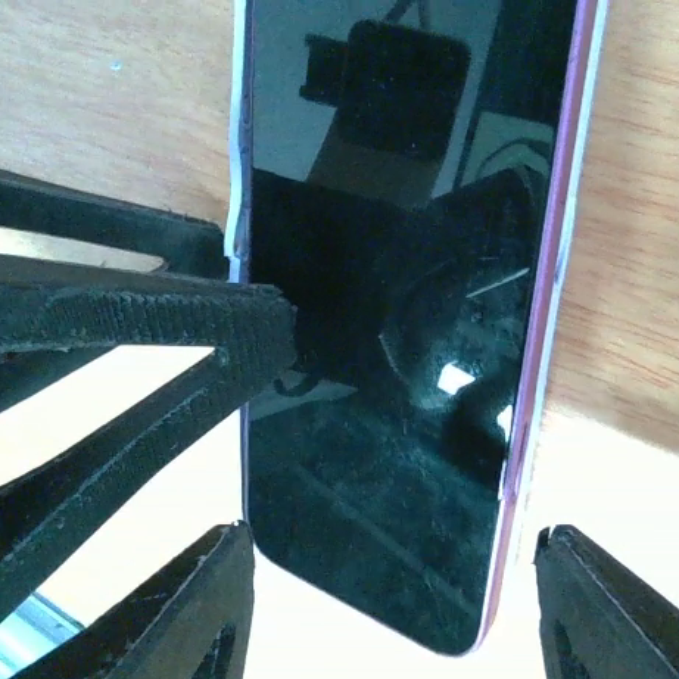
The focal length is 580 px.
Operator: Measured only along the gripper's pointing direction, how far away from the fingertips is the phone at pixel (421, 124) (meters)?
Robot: 0.05
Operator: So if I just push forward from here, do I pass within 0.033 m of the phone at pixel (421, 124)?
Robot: no
